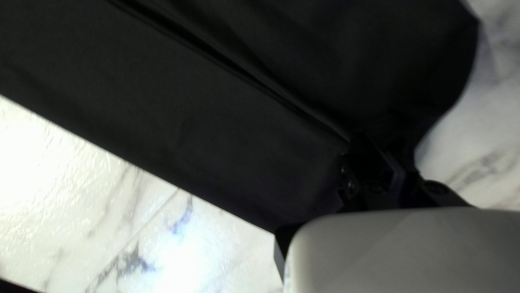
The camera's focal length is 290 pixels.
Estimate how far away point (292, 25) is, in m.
0.18
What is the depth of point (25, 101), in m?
0.22
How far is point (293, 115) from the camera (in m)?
0.21
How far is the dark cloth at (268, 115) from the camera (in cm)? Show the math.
Actual size ≈ 30.6 cm
Endpoints: (42, 115), (440, 115)
Size in pixels = 440 − 42 = 398 px
Distance = focal length × actual size ÷ size in pixels = 290 × 30.6 ÷ 398 = 22.3 cm
